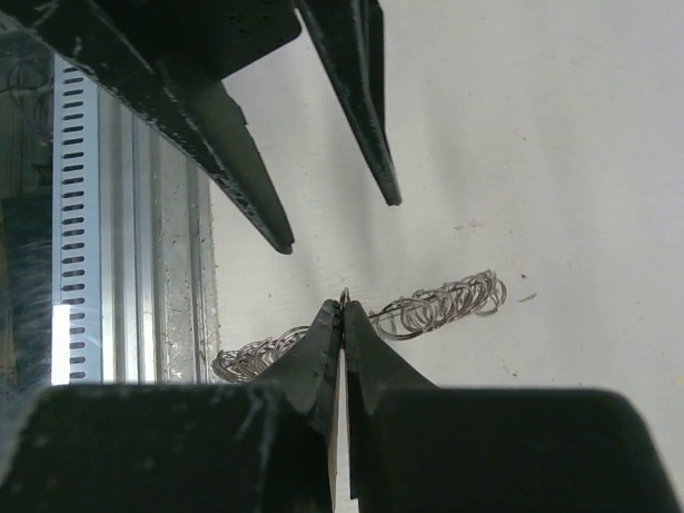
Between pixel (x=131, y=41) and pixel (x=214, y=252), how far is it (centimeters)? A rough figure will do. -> My estimate is 23 centimeters.
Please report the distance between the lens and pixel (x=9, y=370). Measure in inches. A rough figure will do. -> Pixel (x=9, y=370) sits about 13 inches away.
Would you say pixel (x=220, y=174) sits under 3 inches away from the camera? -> no
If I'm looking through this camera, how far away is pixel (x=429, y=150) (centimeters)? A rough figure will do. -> Pixel (x=429, y=150) sits about 34 centimeters away.
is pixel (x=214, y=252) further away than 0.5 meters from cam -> no
